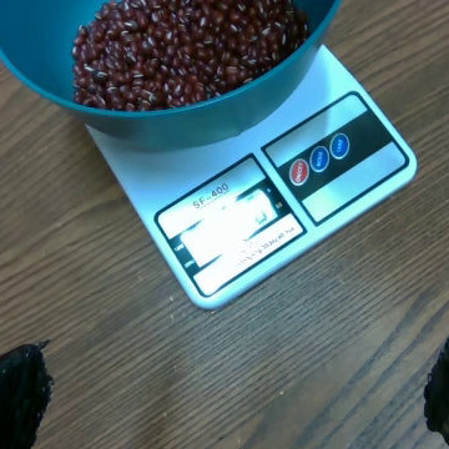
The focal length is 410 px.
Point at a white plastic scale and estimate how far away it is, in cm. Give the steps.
Position in the image: (260, 192)
Endpoints: (145, 224), (364, 89)
Apparent size = sqrt((364 - 145)^2 + (224 - 89)^2) = 257 px
Physical size: about 15.2 cm
Depth = focal length * physical size / apparent size = 410 * 15.2 / 257 = 24.2 cm
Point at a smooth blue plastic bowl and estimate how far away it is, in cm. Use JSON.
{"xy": [33, 26], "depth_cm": 20.7}
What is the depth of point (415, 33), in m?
0.276
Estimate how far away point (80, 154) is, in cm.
26.9
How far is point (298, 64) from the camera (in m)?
0.163
